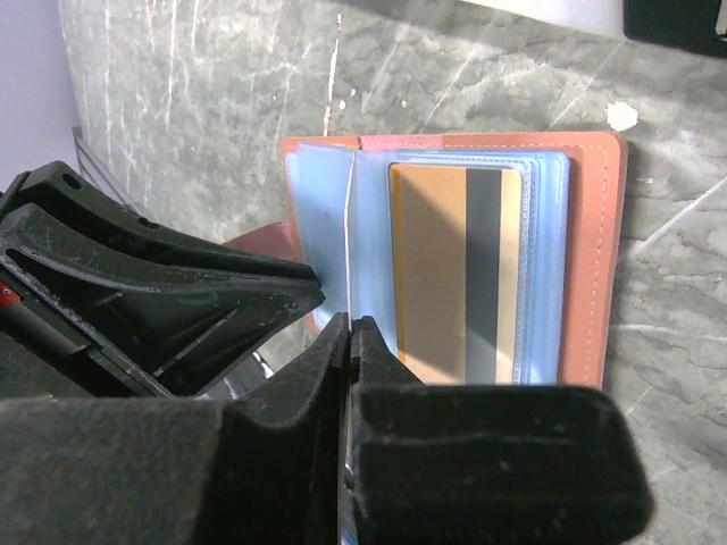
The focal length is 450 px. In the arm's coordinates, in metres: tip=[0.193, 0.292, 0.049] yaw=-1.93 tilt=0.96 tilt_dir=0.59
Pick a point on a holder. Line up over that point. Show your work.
Holder: at (591, 261)
Spot straight below the gripper: (424, 295)
Error right in the picture ≈ 0.057 m
Error up in the picture ≈ 0.029 m
Picture right, in the arm's axes = (cos(yaw), sin(yaw)) = (cos(-1.93), sin(-1.93)) = (-0.352, -0.936)
Picture up, in the arm's axes = (-sin(yaw), cos(yaw)) = (0.936, -0.352)
Move = error right × picture right + error up × picture up = 0.057 × (-0.352, -0.936) + 0.029 × (0.936, -0.352) = (0.007, -0.064) m
Target = tip + move = (0.193, 0.292) + (0.007, -0.064) = (0.200, 0.228) m
Length of the move = √(0.007² + (-0.064)²) = 0.064 m
Lined up already (within 0.02 m)? 0.064 ≥ 0.02, so no
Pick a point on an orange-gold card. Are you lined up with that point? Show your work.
Orange-gold card: at (454, 273)
Spot straight below the gripper: (424, 295)
Error right in the picture ≈ 0.013 m
Error up in the picture ≈ 0.013 m
Picture right, in the arm's axes = (cos(yaw), sin(yaw)) = (cos(-1.93), sin(-1.93)) = (-0.352, -0.936)
Picture up, in the arm's axes = (-sin(yaw), cos(yaw)) = (0.936, -0.352)
Move = error right × picture right + error up × picture up = 0.013 × (-0.352, -0.936) + 0.013 × (0.936, -0.352) = (0.008, -0.017) m
Target = tip + move = (0.193, 0.292) + (0.008, -0.017) = (0.201, 0.275) m
Length of the move = √(0.008² + (-0.017)²) = 0.019 m
Lined up (within 0.02 m)? 0.019 < 0.02, so yes
